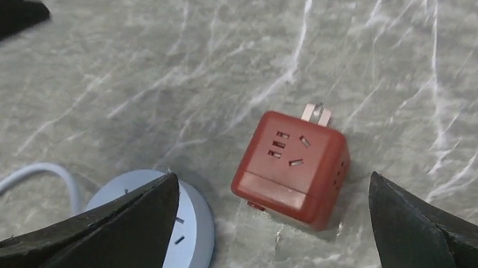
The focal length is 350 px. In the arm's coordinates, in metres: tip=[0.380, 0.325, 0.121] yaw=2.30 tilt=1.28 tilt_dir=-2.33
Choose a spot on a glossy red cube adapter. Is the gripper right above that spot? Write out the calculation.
Glossy red cube adapter: pixel (293, 168)
Going straight down, the gripper lands at: (297, 207)
Offset right in the image ≈ -0.002 m
Offset up in the image ≈ 0.022 m
Image right, in the arm's axes = (cos(yaw), sin(yaw)) = (cos(2.30), sin(2.30)) = (-0.666, 0.746)
Image up, in the arm's axes = (-sin(yaw), cos(yaw)) = (-0.746, -0.666)
Move = offset right × image right + offset up × image up = -0.002 × (-0.666, 0.746) + 0.022 × (-0.746, -0.666) = (-0.015, -0.016) m
New position = tip + move = (0.380, 0.325) + (-0.015, -0.016) = (0.365, 0.309) m
Distance to move = √((-0.015)² + (-0.016)²) = 0.022 m
Lined up (within 0.02 m)? 0.022 ≥ 0.02, so no
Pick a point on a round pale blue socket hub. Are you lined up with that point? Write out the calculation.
Round pale blue socket hub: pixel (192, 241)
Going straight down, the gripper lands at: (297, 207)
Offset right in the image ≈ -0.077 m
Offset up in the image ≈ -0.014 m
Image right, in the arm's axes = (cos(yaw), sin(yaw)) = (cos(2.30), sin(2.30)) = (-0.666, 0.746)
Image up, in the arm's axes = (-sin(yaw), cos(yaw)) = (-0.746, -0.666)
Move = offset right × image right + offset up × image up = -0.077 × (-0.666, 0.746) + (-0.014) × (-0.746, -0.666) = (0.062, -0.048) m
New position = tip + move = (0.380, 0.325) + (0.062, -0.048) = (0.442, 0.277) m
Distance to move = √(0.062² + (-0.048)²) = 0.078 m
Lined up (within 0.02 m)? 0.078 ≥ 0.02, so no
